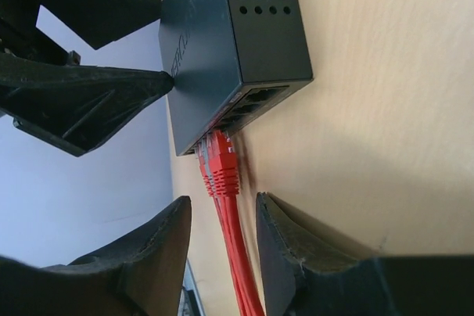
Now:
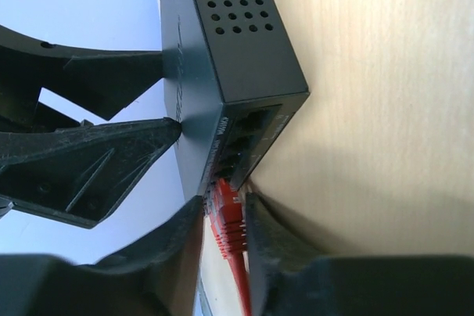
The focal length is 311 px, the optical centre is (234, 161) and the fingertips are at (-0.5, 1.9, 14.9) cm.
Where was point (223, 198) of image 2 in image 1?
[219, 147]
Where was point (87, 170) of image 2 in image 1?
[86, 105]
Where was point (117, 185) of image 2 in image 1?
[108, 122]
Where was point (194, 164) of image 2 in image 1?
[190, 115]
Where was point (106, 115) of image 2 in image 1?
[95, 44]
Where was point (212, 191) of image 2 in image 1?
[208, 139]
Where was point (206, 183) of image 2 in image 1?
[203, 132]
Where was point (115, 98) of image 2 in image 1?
[107, 30]
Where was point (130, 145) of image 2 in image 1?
[128, 90]
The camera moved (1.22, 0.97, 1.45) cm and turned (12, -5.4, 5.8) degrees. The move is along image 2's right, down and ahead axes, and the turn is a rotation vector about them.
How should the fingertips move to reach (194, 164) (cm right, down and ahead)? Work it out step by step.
Same point in image 1: (190, 115)
Lens distortion: small
With the camera's turn undone = (190, 115) rotated by (-12, 5.4, -5.8) degrees = (219, 184)
Disparity in x = 219 − 194 = 25 px
Pixels from centre = 219 − 234 = -15 px
Depth = (focal length × move right − pixels from centre × move ahead) / disparity = (311 × 1.22 − (-15) × 1.45) / 25 = (379.42 − (-21.75)) / 25 = 401.17 / 25 = 16.0 cm
Right of the camera = (x − centre x) × depth / focal length = (194 − 234) × 16.0 / 311 = -2.1 cm
Down from the camera = (y − centre y) × depth / focal length = (164 − 161) × 16.0 / 311 = 0.2 cm
From the fingertips = (right, down, depth) − fingertips = (-2.1, 0.2, 16.0) − (-0.5, 1.9, 14.9) = (-1.6, -1.7, 1.1) cm
Is that point where the fingertips would close? no
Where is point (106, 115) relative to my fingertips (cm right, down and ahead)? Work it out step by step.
Same point in image 1: (95, 44)
Lens distortion: small
With the camera's turn undone = (95, 44) rotated by (-12, 5.4, -5.8) degrees = (128, 128)
Disparity in x = 128 − 106 = 22 px
Pixels from centre = 128 − 234 = -106 px
Depth = (focal length × move right − pixels from centre × move ahead) / disparity = (311 × 1.22 − (-106) × 1.45) / 22 = (379.42 − (-153.7)) / 22 = 533.12 / 22 = 24.2 cm
Right of the camera = (x − centre x) × depth / focal length = (106 − 234) × 24.2 / 311 = -10.0 cm
Down from the camera = (y − centre y) × depth / focal length = (115 − 161) × 24.2 / 311 = -3.6 cm
From the fingertips = (right, down, depth) − fingertips = (-10.0, -3.6, 24.2) − (-0.5, 1.9, 14.9) = (-9.5, -5.5, 9.3) cm
Is that point where the fingertips would close? no
